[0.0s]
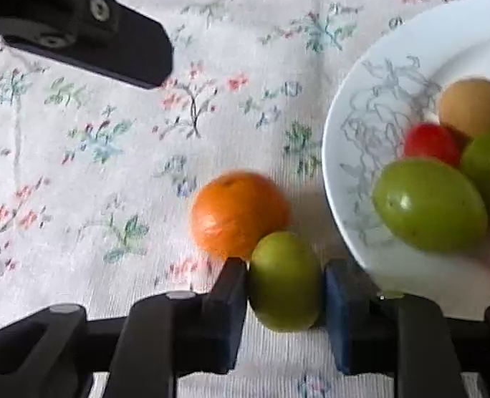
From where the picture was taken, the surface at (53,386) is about seventy-two millimetres away.
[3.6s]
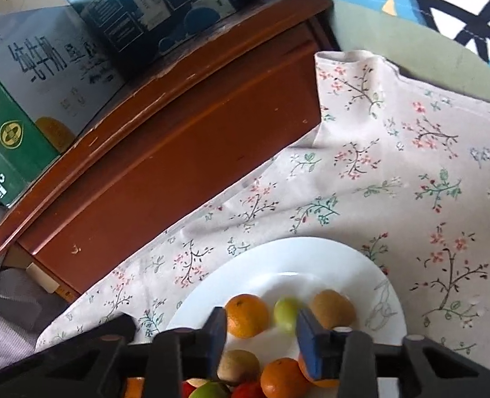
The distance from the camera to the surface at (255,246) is three hundred seven millimetres.
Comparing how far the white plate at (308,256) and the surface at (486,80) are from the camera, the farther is the white plate at (308,256).
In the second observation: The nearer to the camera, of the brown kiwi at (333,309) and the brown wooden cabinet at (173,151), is the brown kiwi.
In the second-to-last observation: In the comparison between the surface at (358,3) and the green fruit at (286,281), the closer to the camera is the green fruit at (286,281).
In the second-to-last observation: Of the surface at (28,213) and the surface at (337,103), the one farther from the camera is the surface at (28,213).
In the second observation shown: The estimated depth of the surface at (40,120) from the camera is two hundred ninety-six millimetres.
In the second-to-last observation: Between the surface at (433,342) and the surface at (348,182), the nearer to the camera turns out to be the surface at (433,342).
